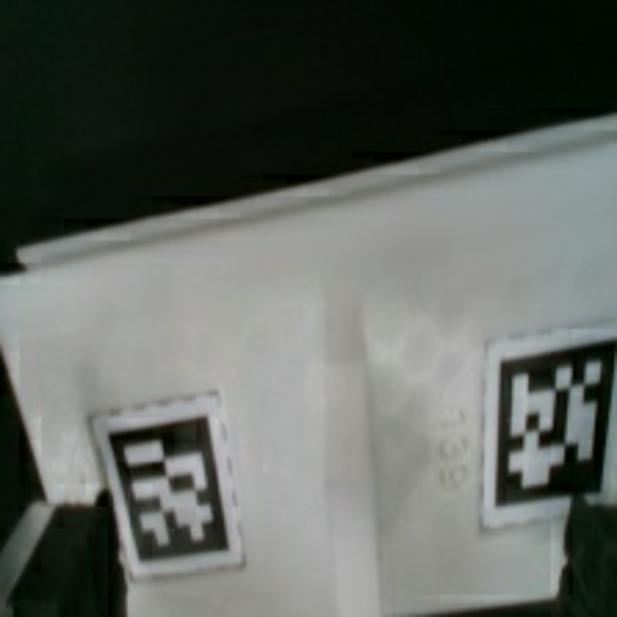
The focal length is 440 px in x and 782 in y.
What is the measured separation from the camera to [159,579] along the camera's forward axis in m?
0.10

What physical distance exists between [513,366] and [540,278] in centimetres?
1.0

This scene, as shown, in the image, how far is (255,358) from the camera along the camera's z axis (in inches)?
3.15

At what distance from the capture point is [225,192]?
0.08m

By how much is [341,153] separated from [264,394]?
29 mm

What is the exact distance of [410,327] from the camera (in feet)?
0.25

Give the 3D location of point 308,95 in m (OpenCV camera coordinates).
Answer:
(0.000, -0.022, 0.079)

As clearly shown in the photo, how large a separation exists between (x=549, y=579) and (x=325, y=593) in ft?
0.15

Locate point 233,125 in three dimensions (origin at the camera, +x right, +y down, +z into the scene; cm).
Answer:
(-1.4, -1.9, 8.1)

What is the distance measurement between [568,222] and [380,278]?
0.03 meters

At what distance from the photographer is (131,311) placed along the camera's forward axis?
7.9 cm

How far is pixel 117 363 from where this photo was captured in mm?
82

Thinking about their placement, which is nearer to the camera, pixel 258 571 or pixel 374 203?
pixel 374 203

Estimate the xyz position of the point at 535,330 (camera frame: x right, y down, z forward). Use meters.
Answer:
(0.040, 0.002, 0.076)

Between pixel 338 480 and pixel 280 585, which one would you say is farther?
pixel 280 585

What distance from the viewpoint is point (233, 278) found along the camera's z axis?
0.250ft

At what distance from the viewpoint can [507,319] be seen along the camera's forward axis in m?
0.08

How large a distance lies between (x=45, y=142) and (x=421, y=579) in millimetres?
90

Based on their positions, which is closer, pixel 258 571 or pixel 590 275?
pixel 590 275

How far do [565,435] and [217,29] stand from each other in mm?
76

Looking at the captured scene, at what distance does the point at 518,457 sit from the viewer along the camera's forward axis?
8.4 centimetres
